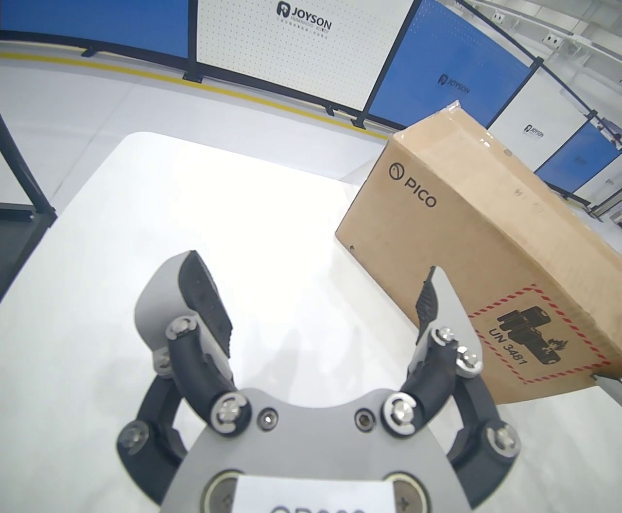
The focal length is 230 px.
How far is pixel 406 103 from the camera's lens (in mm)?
2190

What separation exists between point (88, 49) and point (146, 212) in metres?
2.370

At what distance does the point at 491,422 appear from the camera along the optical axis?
6.4 centimetres

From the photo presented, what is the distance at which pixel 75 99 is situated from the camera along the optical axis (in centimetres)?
118.6

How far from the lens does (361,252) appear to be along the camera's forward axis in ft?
1.102

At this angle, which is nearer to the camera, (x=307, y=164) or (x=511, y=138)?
(x=307, y=164)

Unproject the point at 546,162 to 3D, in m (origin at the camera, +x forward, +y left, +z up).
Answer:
(2.970, -3.183, 1.306)

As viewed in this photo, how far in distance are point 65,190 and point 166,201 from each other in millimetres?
1012

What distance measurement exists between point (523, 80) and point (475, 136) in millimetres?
3092

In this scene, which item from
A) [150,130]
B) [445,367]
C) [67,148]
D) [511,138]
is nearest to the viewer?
[445,367]

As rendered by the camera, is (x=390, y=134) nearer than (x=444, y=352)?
No

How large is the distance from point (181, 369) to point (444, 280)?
11.7 cm

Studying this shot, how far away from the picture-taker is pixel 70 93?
1.202m

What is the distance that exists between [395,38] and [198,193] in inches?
91.51

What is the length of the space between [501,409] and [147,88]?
2262 millimetres

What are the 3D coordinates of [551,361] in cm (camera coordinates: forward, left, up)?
(20.2, -22.4, -10.0)

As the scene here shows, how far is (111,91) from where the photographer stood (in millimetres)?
1330

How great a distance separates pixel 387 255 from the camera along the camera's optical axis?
0.301m

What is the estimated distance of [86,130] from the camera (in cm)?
108.8

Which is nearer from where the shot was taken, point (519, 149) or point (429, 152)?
point (429, 152)

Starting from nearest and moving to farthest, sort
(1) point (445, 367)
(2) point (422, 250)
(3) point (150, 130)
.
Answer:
1. (1) point (445, 367)
2. (2) point (422, 250)
3. (3) point (150, 130)

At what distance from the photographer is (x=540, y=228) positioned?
0.206 meters

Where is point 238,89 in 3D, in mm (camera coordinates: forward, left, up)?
(1874, 648, 1397)
